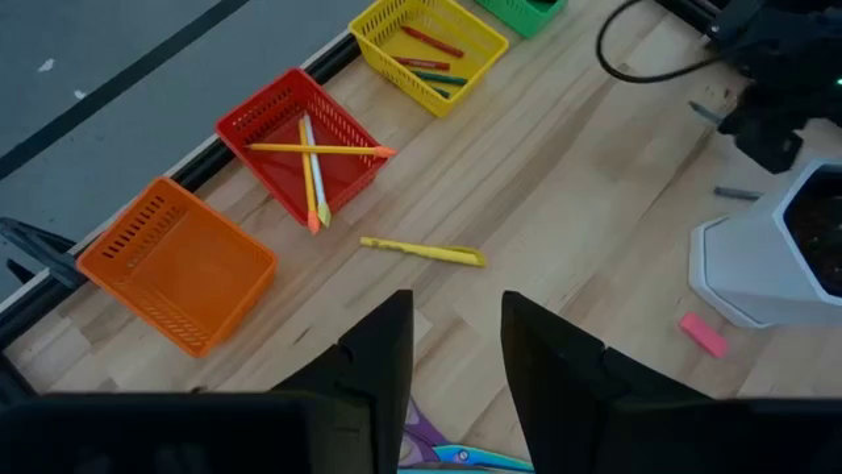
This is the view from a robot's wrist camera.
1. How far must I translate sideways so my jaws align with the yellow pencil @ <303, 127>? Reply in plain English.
Something like 14.7 cm to the left.
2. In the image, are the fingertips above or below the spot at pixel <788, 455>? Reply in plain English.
The fingertips appear above the spot at pixel <788, 455> in the image.
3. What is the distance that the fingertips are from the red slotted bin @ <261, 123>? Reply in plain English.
About 43.4 cm straight-line.
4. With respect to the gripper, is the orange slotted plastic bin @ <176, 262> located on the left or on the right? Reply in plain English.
Hmm, left.
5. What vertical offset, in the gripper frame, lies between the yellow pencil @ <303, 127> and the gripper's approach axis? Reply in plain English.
Estimate: 1.2 cm up.
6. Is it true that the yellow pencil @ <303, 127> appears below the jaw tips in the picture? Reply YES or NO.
NO.
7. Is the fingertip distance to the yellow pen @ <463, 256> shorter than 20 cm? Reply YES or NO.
NO
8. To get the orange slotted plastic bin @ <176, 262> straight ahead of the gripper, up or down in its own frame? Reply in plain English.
Shift down.
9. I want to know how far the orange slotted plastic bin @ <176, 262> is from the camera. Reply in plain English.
Roughly 44.3 cm from the viewpoint.
